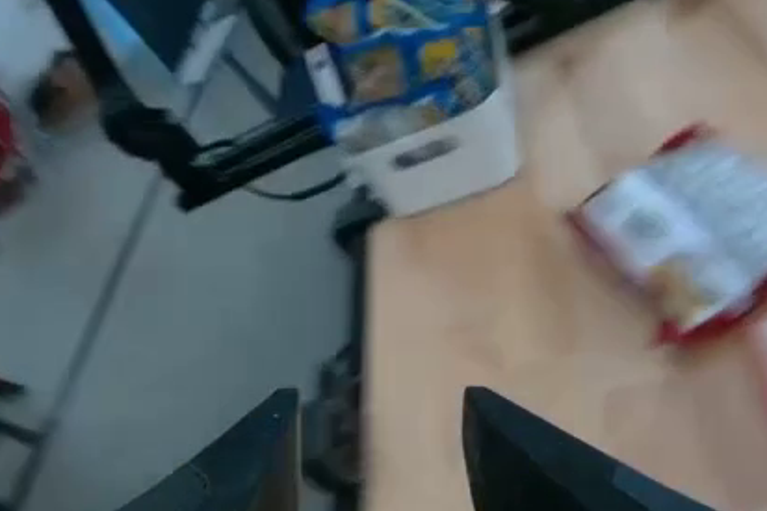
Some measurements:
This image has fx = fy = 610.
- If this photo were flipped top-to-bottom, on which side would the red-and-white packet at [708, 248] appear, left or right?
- right
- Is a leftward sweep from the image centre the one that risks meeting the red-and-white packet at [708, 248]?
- no
